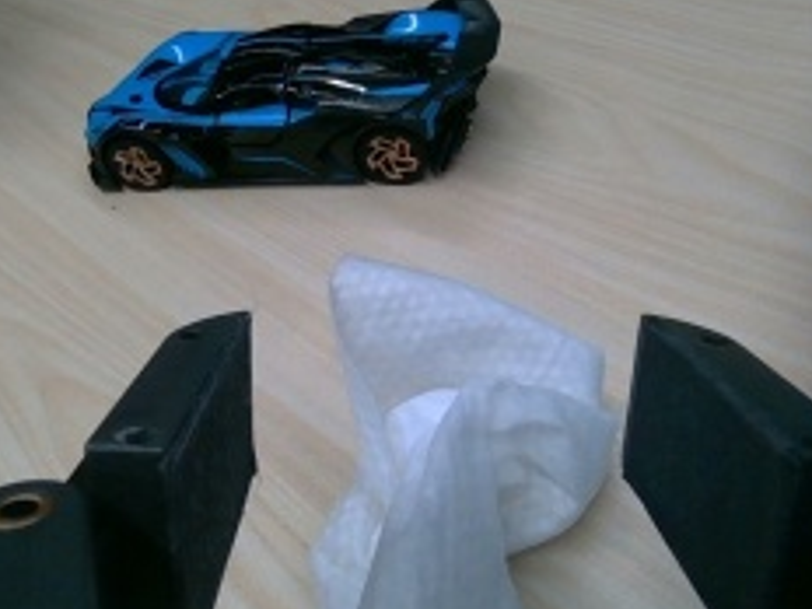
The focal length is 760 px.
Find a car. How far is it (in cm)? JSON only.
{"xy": [302, 103], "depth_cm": 23.9}
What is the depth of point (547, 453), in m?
0.140
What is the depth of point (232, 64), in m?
0.264
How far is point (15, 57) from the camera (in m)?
0.360
